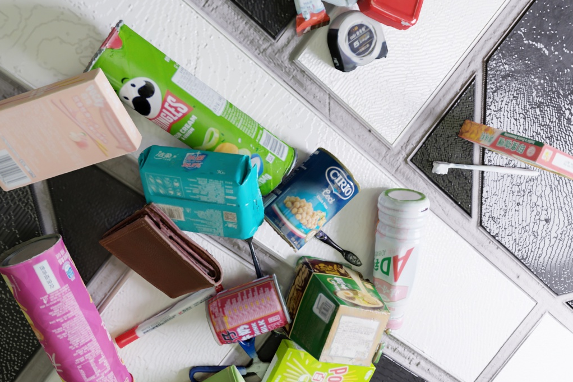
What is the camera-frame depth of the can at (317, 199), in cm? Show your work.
Edges: (275, 230), (343, 164)
True size parallel to the image plane ~ 11.6 cm
Size in pixels = sqrt((343 - 275)**2 + (230 - 164)**2) = 95 px
Focal length ~ 510 px
Depth = focal length * true size / size in pixels = 510 * 11.6 / 95 = 62.3 cm
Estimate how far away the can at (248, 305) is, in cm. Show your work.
Edges: (209, 323), (283, 298)
True size parallel to the image plane ~ 9.8 cm
Size in pixels = sqrt((283 - 209)**2 + (323 - 298)**2) = 78 px
Depth = focal length * true size / size in pixels = 510 * 9.8 / 78 = 64.1 cm
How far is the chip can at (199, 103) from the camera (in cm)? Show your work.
Edges: (99, 46), (281, 181)
True size parallel to the image plane ~ 24.9 cm
Size in pixels = sqrt((281 - 99)**2 + (181 - 46)**2) = 227 px
Depth = focal length * true size / size in pixels = 510 * 24.9 / 227 = 55.9 cm
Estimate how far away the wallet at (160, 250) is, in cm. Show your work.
Edges: (131, 215), (213, 287)
True size parallel to the image plane ~ 12.7 cm
Size in pixels = sqrt((213 - 131)**2 + (287 - 215)**2) = 109 px
Depth = focal length * true size / size in pixels = 510 * 12.7 / 109 = 59.4 cm
